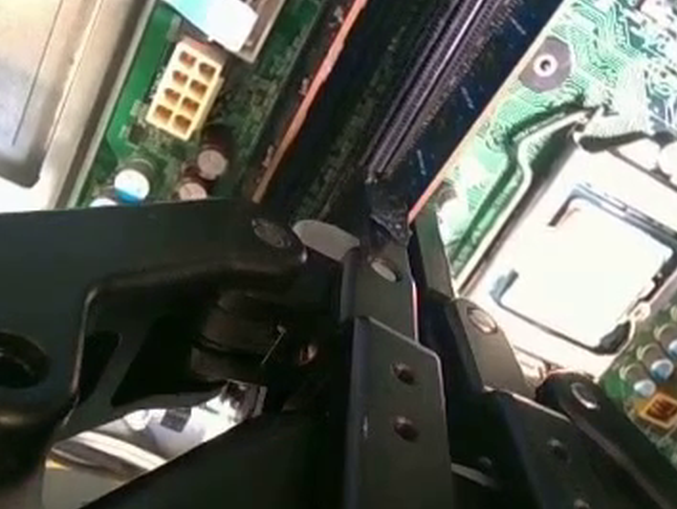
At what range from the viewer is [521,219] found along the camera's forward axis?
180mm

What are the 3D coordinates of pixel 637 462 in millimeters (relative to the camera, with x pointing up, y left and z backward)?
(-30, -43, -106)

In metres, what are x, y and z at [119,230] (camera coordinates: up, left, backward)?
(0.003, 0.027, -0.095)

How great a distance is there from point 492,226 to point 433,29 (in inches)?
2.01

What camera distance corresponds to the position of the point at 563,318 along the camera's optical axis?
19.2 cm

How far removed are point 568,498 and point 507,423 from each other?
14mm

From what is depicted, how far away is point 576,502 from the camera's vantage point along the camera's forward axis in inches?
3.32

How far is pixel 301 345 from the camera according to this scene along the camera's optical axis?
4.43 inches

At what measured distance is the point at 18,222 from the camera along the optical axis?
8.8 cm

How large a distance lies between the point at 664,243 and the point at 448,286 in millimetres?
75

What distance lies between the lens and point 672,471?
0.348 ft

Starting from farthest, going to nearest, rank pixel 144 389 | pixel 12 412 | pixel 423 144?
pixel 423 144, pixel 144 389, pixel 12 412

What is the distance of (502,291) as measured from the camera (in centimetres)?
18.9

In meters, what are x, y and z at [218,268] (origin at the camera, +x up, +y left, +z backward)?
(-0.002, 0.016, -0.100)

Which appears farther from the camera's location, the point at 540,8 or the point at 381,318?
the point at 540,8

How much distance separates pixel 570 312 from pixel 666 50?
0.218 feet

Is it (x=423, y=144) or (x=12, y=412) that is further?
(x=423, y=144)

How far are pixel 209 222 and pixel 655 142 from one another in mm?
115

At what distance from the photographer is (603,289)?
18.8 cm

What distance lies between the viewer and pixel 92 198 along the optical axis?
17.9cm

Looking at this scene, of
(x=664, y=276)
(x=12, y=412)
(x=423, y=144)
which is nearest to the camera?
(x=12, y=412)

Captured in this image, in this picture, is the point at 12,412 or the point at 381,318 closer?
the point at 12,412
